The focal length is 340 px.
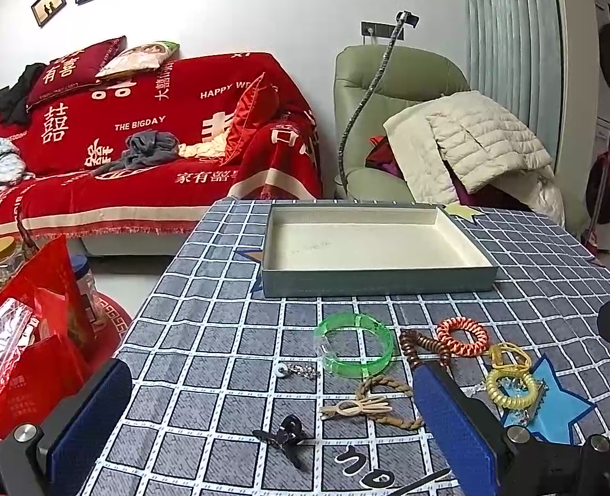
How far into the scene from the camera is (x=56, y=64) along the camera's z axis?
1456 millimetres

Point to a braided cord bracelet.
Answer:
[381, 401]

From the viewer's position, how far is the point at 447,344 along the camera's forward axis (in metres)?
0.293

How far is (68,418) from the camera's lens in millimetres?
61

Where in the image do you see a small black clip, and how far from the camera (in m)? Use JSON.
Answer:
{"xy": [287, 432], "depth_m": 0.207}

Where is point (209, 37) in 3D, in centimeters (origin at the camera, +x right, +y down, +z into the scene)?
(-53.1, -126.3, 166.7)

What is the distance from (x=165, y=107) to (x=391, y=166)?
4.039 ft

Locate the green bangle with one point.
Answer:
(354,344)

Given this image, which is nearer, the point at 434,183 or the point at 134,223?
the point at 434,183

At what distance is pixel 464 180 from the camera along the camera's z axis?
2.668 feet

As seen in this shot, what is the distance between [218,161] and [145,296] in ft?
2.101

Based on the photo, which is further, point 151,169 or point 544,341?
point 151,169

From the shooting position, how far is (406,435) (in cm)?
21.6

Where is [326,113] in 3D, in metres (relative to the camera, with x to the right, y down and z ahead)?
(0.138, -0.781, 1.848)

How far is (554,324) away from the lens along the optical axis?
1.049ft

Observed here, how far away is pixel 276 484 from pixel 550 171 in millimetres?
1231

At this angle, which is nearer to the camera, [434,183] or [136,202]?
[434,183]

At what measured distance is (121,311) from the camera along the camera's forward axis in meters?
0.643

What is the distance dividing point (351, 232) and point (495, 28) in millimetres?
1691

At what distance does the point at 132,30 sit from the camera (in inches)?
63.22
